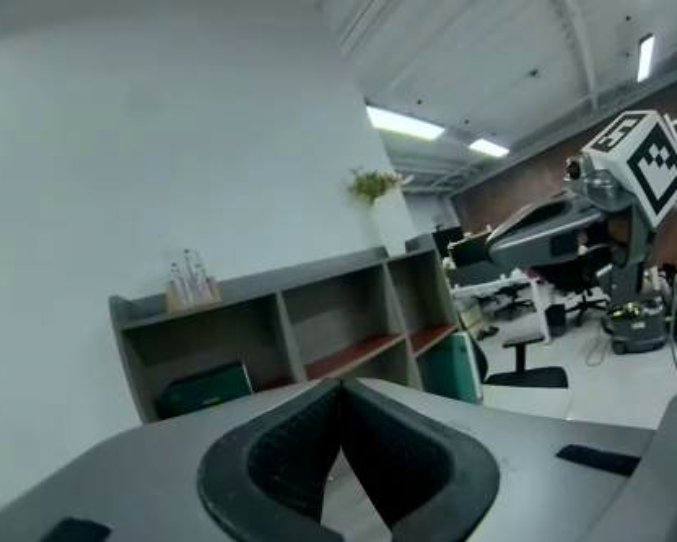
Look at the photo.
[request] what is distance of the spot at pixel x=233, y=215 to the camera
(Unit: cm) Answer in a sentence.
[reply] The spot at pixel x=233, y=215 sits 64.3cm from the camera.
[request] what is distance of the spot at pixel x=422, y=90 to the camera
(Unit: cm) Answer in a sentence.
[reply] The spot at pixel x=422, y=90 sits 211.3cm from the camera.
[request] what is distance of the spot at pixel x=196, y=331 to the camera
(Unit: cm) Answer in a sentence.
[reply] The spot at pixel x=196, y=331 sits 53.8cm from the camera.
